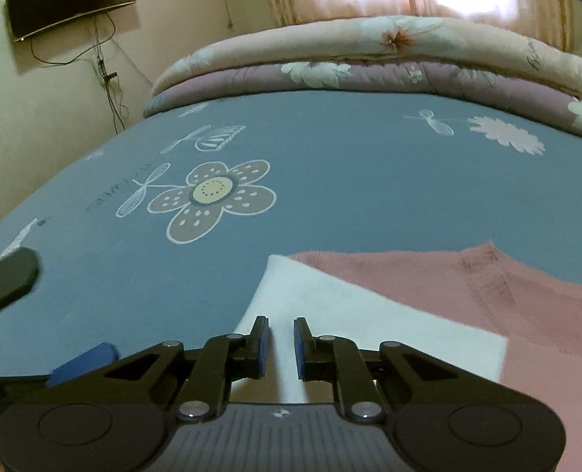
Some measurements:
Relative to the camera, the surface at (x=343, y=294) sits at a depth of 174 mm.
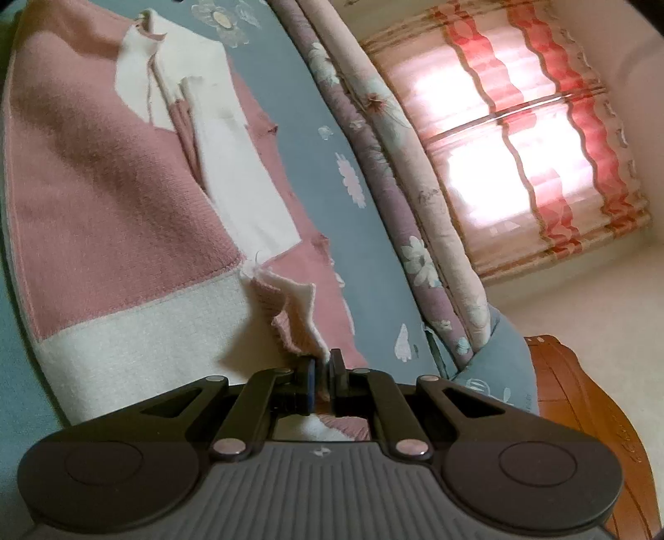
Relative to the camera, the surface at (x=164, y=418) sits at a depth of 65 mm.
